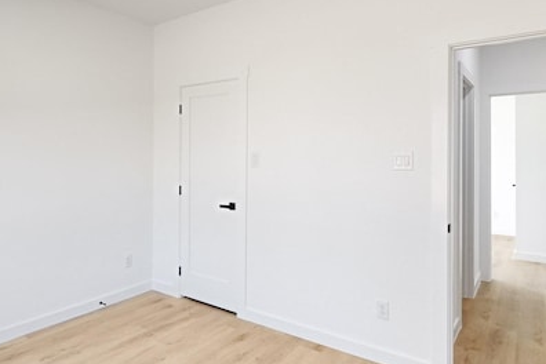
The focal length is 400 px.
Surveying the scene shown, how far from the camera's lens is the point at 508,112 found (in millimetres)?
7858

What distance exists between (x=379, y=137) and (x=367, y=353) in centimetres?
152

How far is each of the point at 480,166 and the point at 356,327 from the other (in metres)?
2.79

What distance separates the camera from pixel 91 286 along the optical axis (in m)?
3.57

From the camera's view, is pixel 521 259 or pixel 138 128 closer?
pixel 138 128

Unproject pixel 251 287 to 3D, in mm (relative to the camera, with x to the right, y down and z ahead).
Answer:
(-207, 910, 3554)

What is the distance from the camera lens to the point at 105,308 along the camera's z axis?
3.66 m

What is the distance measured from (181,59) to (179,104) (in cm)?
45

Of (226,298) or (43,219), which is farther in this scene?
(226,298)

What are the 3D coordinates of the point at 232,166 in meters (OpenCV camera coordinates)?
(-0.39, -0.15, 3.63)

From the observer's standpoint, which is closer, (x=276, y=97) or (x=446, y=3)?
(x=446, y=3)

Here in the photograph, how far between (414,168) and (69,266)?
290 cm

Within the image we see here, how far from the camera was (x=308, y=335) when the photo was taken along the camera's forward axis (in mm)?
3246

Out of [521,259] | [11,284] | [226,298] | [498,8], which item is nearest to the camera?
[498,8]

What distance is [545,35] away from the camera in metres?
2.39

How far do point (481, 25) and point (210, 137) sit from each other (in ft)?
7.51

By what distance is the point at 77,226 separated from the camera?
3427mm

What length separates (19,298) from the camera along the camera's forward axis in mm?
3020

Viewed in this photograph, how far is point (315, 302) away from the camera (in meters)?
3.22

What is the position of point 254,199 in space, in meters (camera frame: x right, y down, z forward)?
(-0.18, 0.14, 3.48)

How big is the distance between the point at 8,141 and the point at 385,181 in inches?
111

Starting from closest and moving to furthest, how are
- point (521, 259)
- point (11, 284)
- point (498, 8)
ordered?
point (498, 8) < point (11, 284) < point (521, 259)

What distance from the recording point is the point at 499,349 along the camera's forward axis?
10.9ft
